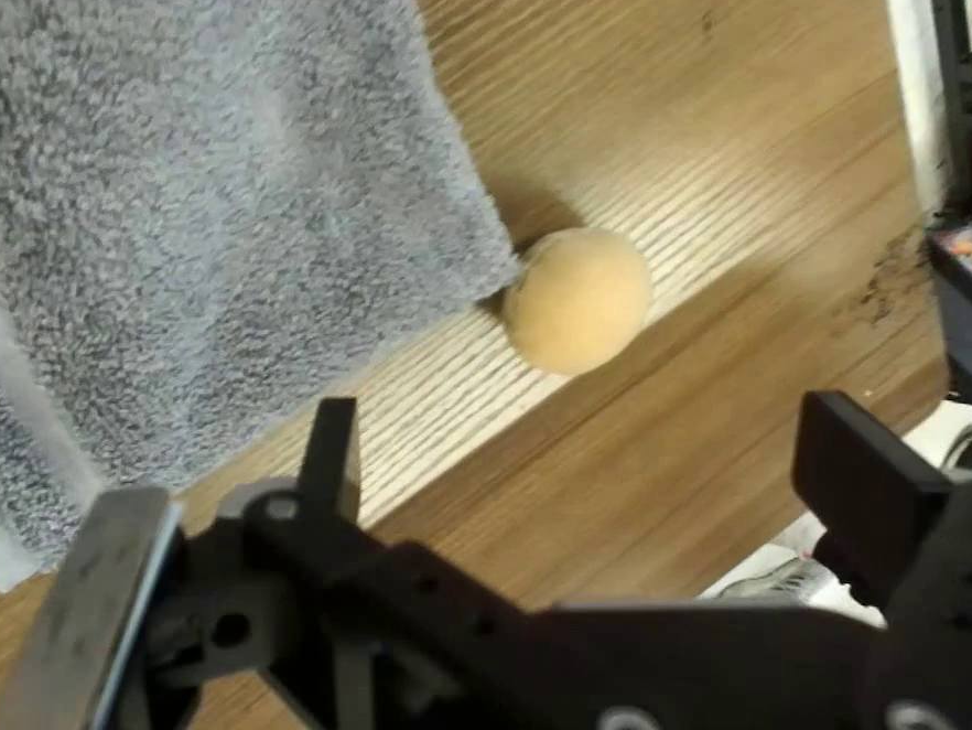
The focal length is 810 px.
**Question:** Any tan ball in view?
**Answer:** yes

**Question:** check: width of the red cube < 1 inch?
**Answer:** This photo doesn't show any red cube.

